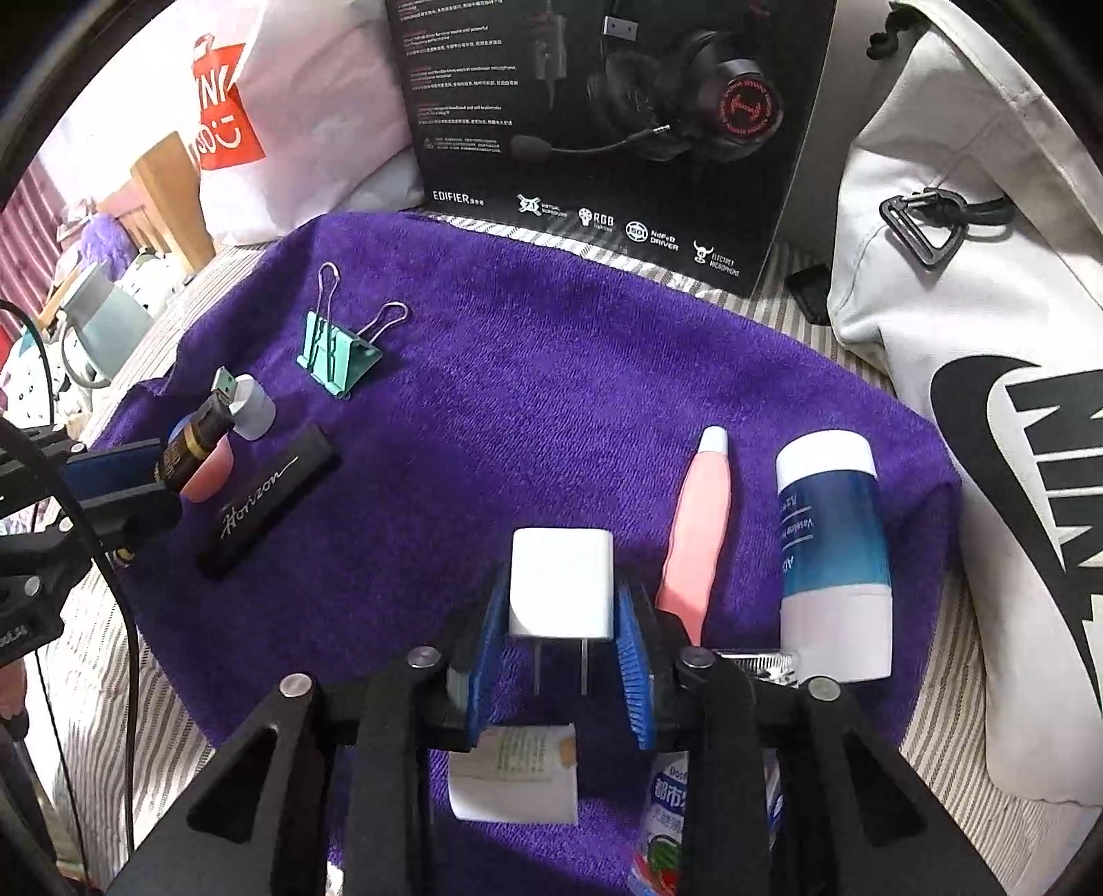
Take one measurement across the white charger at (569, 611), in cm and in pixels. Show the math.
Physical span ≈ 2.6 cm
Opposite edges: (510, 610), (612, 612)
Apparent span = sqrt((612 - 510)^2 + (612 - 610)^2) = 102 px
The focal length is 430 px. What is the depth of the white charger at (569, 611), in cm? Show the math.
Distance = focal length * physical span / apparent span = 430 * 2.6 / 102 = 11.0 cm
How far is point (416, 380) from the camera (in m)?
0.16
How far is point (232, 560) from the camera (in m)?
0.13
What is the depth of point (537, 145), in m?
0.17
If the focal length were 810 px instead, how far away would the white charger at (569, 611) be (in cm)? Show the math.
Distance = focal length * physical span / apparent span = 810 * 2.6 / 102 = 20.6 cm
